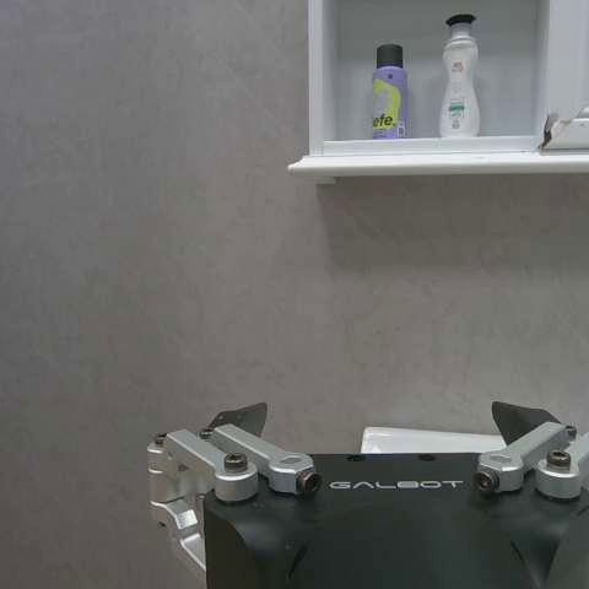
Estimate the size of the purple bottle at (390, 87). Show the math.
Real size ≈ 12.1 cm
Endpoints: (390, 44), (390, 138)
Size in pixels = 138 − 44 = 94 px
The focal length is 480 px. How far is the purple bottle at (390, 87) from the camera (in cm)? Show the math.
Depth = focal length × real size ÷ size in pixels = 480 × 12.1 ÷ 94 = 61.8 cm
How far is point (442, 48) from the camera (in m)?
0.651
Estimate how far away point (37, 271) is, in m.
0.801
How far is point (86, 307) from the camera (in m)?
0.793
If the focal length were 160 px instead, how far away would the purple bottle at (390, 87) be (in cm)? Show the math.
Depth = focal length × real size ÷ size in pixels = 160 × 12.1 ÷ 94 = 20.6 cm
